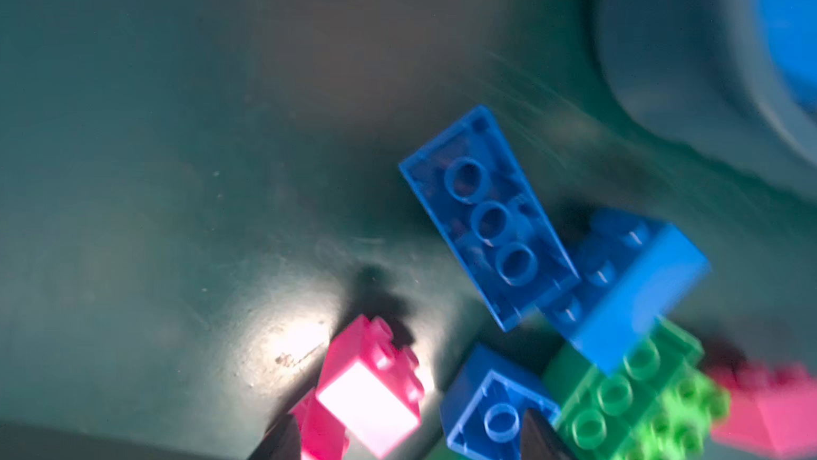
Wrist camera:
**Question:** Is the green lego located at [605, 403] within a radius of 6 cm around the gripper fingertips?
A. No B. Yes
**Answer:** A

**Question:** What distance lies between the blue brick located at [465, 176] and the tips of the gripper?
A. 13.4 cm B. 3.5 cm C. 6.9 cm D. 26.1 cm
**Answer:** C

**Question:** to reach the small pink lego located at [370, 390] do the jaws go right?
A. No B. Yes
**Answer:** A

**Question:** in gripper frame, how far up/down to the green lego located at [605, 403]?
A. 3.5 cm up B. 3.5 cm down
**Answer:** B

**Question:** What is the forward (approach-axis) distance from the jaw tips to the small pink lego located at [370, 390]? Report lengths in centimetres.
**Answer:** 1.9 cm

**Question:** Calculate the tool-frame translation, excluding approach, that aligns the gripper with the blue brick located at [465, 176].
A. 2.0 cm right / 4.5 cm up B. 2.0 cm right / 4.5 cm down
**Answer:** A

